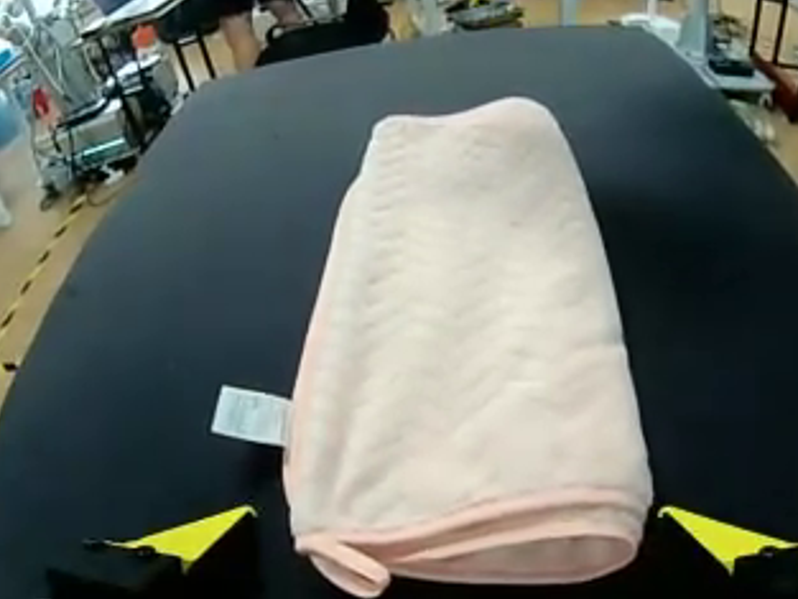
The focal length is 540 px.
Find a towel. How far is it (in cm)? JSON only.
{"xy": [465, 444], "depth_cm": 22.1}
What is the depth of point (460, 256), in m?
0.306
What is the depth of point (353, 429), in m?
0.236
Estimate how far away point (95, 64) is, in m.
2.025
